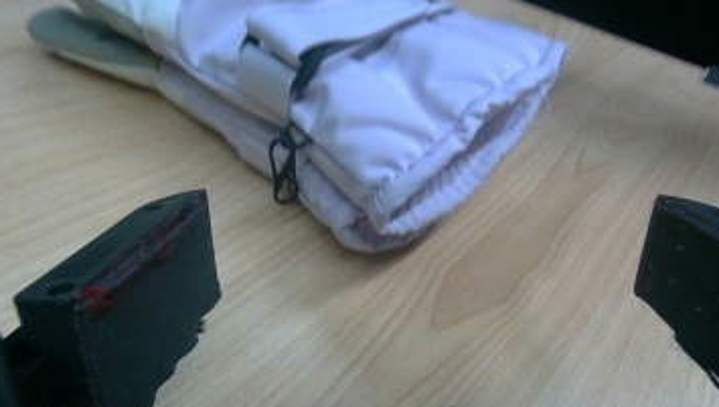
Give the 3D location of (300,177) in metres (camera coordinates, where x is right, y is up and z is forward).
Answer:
(-0.020, 0.009, 0.156)

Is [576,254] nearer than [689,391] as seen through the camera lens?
No

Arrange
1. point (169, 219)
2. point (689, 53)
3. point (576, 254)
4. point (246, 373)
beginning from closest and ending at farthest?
point (169, 219)
point (246, 373)
point (576, 254)
point (689, 53)

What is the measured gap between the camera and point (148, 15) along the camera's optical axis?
0.17m

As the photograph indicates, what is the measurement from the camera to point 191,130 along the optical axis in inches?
8.38

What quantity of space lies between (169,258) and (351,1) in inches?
4.98

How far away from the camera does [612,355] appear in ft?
0.47

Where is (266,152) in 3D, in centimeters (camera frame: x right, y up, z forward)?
(-3.6, 2.0, 17.3)

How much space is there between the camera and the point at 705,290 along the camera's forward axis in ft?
0.24

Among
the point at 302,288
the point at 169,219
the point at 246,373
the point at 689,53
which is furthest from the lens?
the point at 689,53

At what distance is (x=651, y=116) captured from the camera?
0.905 feet

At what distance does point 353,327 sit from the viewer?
0.14m

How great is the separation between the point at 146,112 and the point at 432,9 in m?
0.15

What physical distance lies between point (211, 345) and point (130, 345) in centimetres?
7.2

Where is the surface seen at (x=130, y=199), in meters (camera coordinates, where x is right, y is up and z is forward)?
(-0.089, 0.002, 0.176)

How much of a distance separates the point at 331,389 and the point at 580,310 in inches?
3.69

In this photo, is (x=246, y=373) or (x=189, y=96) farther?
(x=189, y=96)

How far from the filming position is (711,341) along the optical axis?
0.239 ft

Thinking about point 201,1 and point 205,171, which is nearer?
point 201,1

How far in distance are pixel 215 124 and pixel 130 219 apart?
0.12 metres

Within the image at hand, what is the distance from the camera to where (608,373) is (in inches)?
5.43

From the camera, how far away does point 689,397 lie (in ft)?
0.44

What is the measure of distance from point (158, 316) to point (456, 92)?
10.4 centimetres
